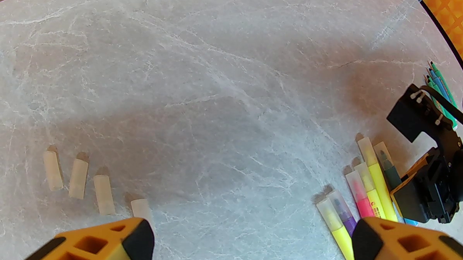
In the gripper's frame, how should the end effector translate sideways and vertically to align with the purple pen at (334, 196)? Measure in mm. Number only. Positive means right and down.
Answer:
102, 118
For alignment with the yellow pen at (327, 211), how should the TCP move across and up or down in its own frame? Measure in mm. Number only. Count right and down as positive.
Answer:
92, 125
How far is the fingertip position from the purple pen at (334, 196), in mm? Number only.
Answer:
192
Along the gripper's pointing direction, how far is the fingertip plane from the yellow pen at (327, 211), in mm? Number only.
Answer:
98
